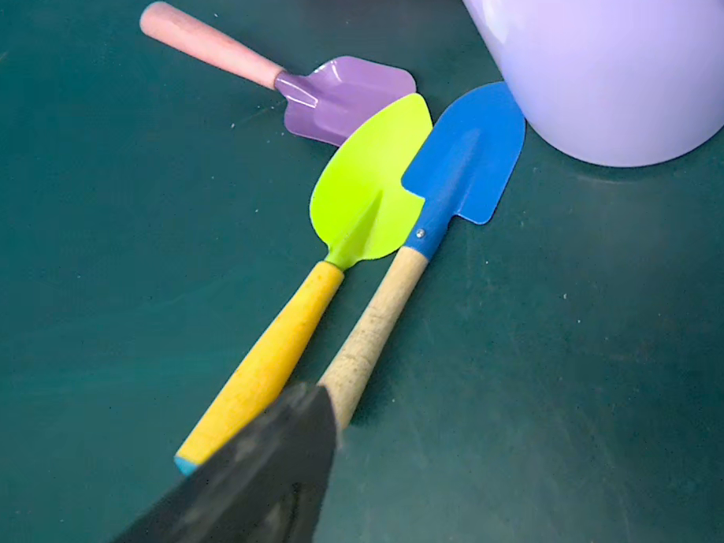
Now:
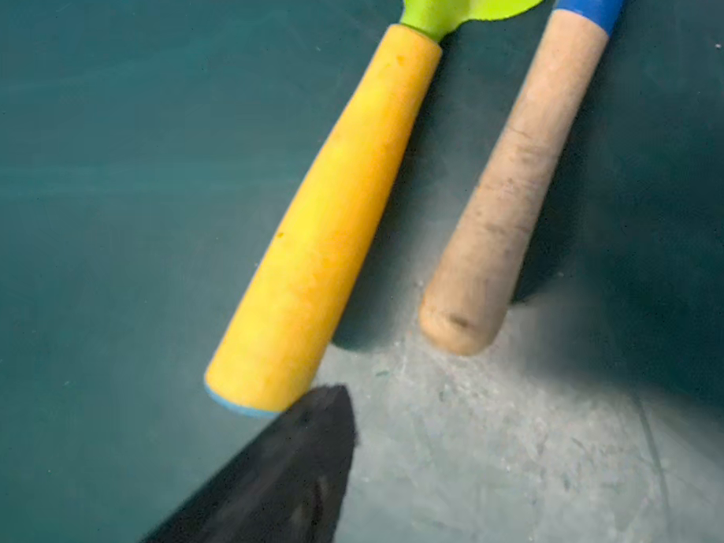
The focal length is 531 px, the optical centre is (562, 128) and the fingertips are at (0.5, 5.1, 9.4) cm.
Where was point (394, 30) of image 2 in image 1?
[319, 264]
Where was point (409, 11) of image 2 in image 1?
[329, 255]
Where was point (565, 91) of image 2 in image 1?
[398, 286]
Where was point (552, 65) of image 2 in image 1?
[393, 273]
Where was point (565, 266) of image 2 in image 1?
[396, 394]
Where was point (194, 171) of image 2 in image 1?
[189, 358]
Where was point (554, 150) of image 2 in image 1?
[390, 317]
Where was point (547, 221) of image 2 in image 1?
[387, 362]
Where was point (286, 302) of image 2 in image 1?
[232, 405]
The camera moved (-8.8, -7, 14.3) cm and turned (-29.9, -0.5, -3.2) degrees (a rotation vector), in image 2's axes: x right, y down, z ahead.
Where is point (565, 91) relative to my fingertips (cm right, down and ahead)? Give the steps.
Same point in image 1: (398, 286)
Lens distortion: small
With the camera's turn undone = (398, 286) rotated by (29.9, 0.5, 3.2) degrees = (404, -7)
Parallax in x = 404 - 565 = -161 px
Pixels from centre = 404 - 562 = -158 px
Depth = (focal length * move right - pixels from centre * move ahead) / parallax = (531 * (-8.8) - (-158) * 14.3) / (-161) = (-4672.8 - (-2259.4)) / (-161) = -2413.4 / (-161) = 15.0 cm
Right of the camera = (x - centre x) * depth / focal length = (565 - 562) * 15.0 / 531 = 0.1 cm
Down from the camera = (y - centre y) * depth / focal length = (91 - 128) * 15.0 / 531 = -1.0 cm
Offset = (right, down, depth) - fingertips = (0.1, -1.0, 15.0) - (0.5, 5.1, 9.4) = (-0.4, -6.1, 5.6) cm
Would the fingertips close on that exact spot? no
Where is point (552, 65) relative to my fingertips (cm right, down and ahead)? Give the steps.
Same point in image 1: (393, 273)
Lens distortion: small
With the camera's turn undone = (393, 273) rotated by (29.9, 0.5, 3.2) degrees = (398, -20)
Parallax in x = 398 - 552 = -154 px
Pixels from centre = 398 - 562 = -164 px
Depth = (focal length * move right - pixels from centre * move ahead) / parallax = (531 * (-8.8) - (-164) * 14.3) / (-154) = (-4672.8 - (-2345.2)) / (-154) = -2327.6 / (-154) = 15.1 cm
Right of the camera = (x - centre x) * depth / focal length = (552 - 562) * 15.1 / 531 = -0.3 cm
Down from the camera = (y - centre y) * depth / focal length = (65 - 128) * 15.1 / 531 = -1.8 cm
Offset = (right, down, depth) - fingertips = (-0.3, -1.8, 15.1) - (0.5, 5.1, 9.4) = (-0.8, -6.9, 5.7) cm
Would the fingertips close on that exact spot? no
